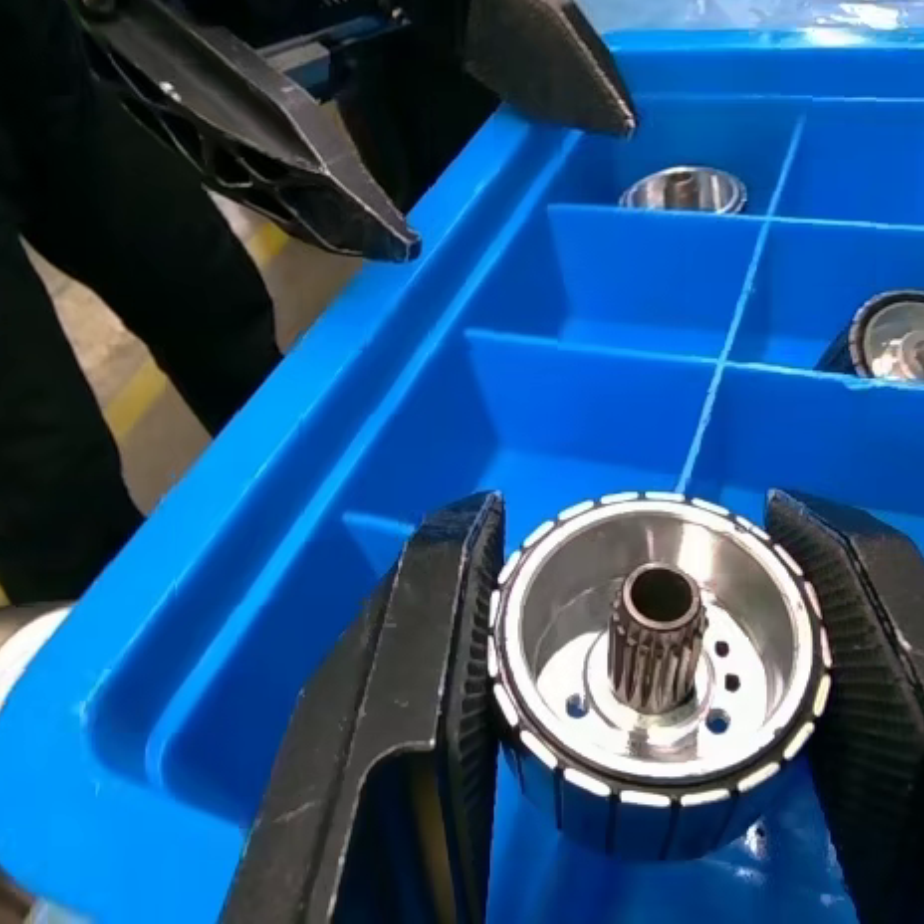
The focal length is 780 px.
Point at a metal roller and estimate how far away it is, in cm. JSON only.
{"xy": [654, 668], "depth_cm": 7.5}
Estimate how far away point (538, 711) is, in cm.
7.4
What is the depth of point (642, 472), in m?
0.167
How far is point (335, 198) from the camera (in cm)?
13.2
